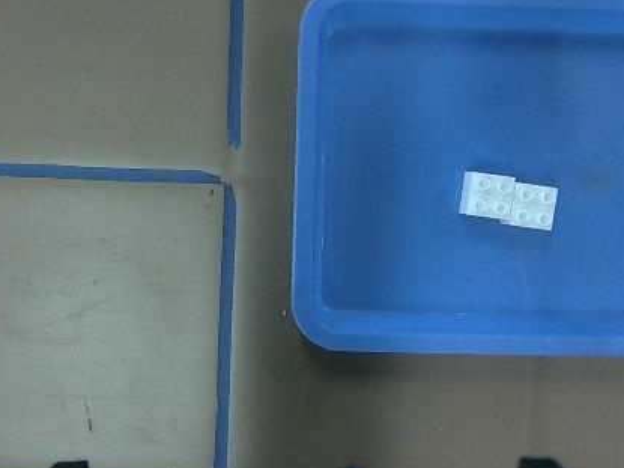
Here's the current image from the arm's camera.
- How far to go forward till I'm level with the block at <487, 191>?
(a) 25.9 cm (b) 36.6 cm (c) 13.0 cm (d) 18.3 cm
- b
- can u tell if the block at <487, 191> is left or right of gripper
(a) left (b) right
- b
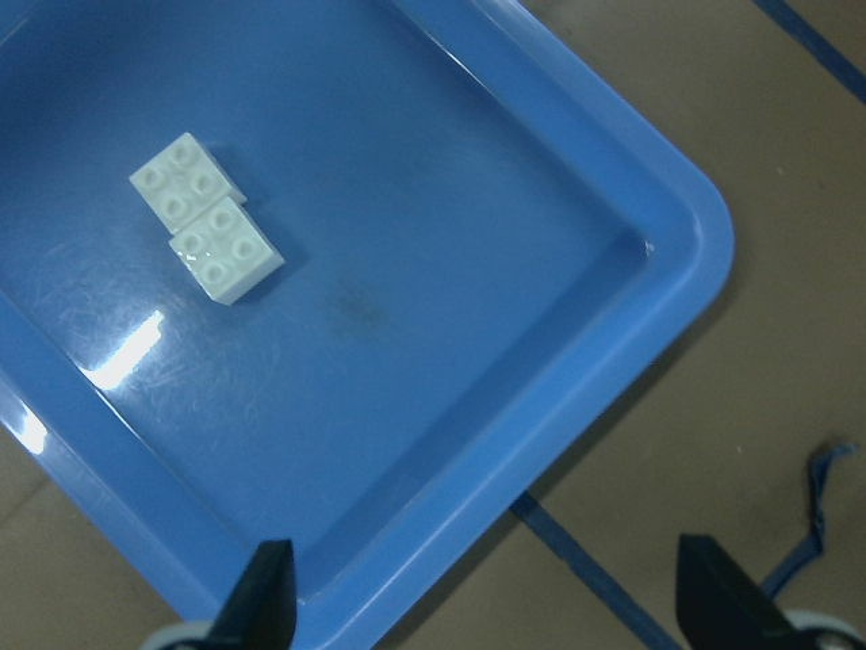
- How far to go forward till I'm level with the block at <226, 253>?
(a) 48.6 cm (b) 11.1 cm (c) 23.2 cm (d) 5.3 cm
- b
- can u tell if the block at <226, 253> is left or right of gripper
(a) left (b) right
- a
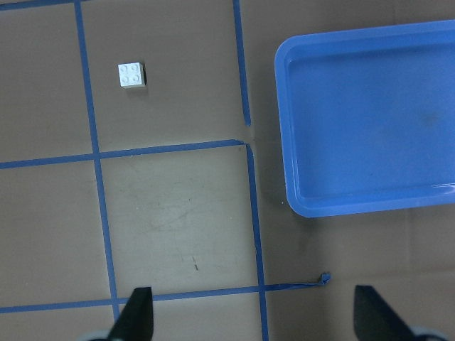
- How far to go forward till I'm level with the block?
(a) 18.5 cm (b) 35.3 cm (c) 9.7 cm
- b
- can u tell if the block is left or right of gripper
(a) left (b) right
- a
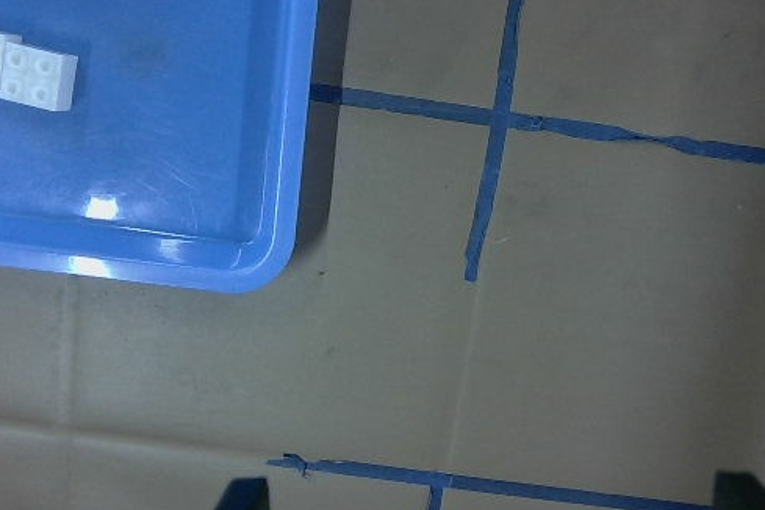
- How far to go forward till I'm level with the block at <39, 79>?
(a) 50.7 cm (b) 26.2 cm
- b
- can u tell if the block at <39, 79> is left or right of gripper
(a) right (b) left
- b
